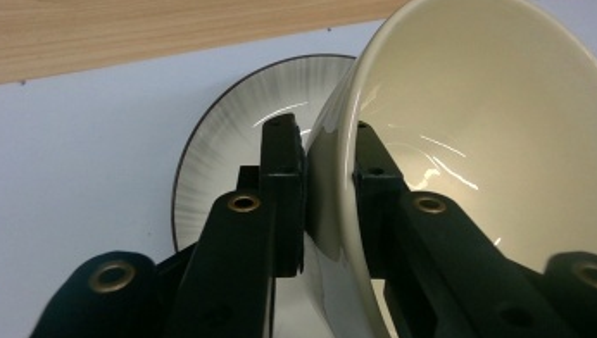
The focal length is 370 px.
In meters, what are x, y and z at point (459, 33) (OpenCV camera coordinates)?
(0.050, -0.042, 0.116)

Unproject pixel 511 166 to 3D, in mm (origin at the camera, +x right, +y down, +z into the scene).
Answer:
(81, -1, 144)

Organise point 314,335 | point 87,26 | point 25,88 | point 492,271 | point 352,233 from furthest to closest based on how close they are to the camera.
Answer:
point 87,26 > point 25,88 > point 314,335 > point 352,233 > point 492,271

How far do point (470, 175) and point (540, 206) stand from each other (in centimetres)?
2.7

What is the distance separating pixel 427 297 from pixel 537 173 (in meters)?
0.104

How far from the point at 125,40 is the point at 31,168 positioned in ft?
0.359

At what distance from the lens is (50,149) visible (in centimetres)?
20.5

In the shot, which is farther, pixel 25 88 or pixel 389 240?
pixel 25 88

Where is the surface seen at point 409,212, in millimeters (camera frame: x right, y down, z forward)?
(21, 8, 72)

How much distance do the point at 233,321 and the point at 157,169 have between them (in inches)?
7.16

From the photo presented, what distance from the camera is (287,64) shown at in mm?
217

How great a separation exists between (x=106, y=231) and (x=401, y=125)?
160mm

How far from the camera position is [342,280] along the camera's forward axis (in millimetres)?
81

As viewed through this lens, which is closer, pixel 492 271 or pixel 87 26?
pixel 492 271

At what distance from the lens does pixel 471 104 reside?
13.9cm

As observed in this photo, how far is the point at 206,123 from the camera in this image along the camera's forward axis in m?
0.197

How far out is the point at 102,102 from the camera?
22.1 centimetres

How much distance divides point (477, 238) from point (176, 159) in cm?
18.6

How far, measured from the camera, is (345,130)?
85 millimetres

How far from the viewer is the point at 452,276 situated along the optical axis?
5.6 cm

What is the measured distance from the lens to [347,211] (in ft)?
0.259

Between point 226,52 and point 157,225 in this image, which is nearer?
point 157,225

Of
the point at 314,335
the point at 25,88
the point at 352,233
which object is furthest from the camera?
the point at 25,88
